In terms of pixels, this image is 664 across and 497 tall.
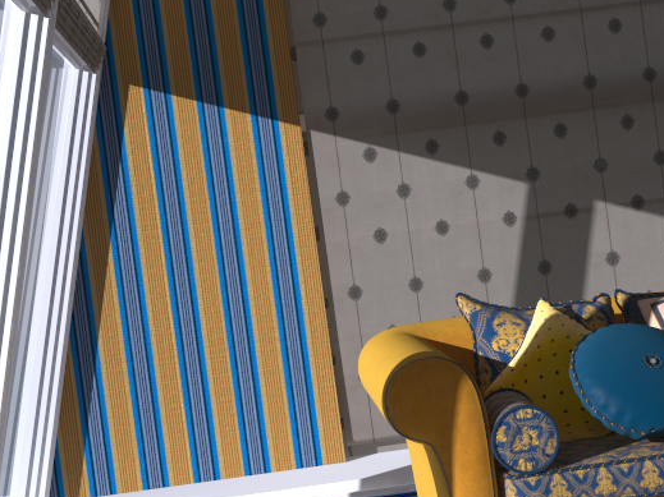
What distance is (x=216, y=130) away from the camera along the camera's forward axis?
5.59 metres

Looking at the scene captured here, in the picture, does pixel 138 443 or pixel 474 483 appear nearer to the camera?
pixel 474 483

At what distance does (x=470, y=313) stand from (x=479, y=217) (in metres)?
1.60

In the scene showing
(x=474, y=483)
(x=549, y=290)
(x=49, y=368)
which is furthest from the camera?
(x=549, y=290)

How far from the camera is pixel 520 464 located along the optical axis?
359cm

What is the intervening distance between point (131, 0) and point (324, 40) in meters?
0.98

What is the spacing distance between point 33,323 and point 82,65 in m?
6.93

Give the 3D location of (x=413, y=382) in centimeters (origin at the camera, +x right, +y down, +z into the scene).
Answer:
(25, 42, 357)

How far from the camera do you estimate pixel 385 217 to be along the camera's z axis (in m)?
5.70

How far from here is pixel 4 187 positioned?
4.01 meters

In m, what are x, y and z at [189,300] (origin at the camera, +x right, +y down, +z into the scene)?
(-0.70, 0.26, 5.59)

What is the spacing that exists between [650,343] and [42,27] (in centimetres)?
238

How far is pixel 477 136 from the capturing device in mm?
5738

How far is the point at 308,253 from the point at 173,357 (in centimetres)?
84

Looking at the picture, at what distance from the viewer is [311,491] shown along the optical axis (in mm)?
5244

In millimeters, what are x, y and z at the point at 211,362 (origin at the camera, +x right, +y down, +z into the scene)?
(-596, 563, 5604)

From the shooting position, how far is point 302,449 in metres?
5.65

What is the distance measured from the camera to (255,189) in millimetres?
5612

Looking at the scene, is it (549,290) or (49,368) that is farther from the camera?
(549,290)

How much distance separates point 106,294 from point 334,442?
4.42 ft

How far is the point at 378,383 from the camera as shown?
3.78 m

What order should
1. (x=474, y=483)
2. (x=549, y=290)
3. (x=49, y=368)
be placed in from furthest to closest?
(x=549, y=290) → (x=49, y=368) → (x=474, y=483)
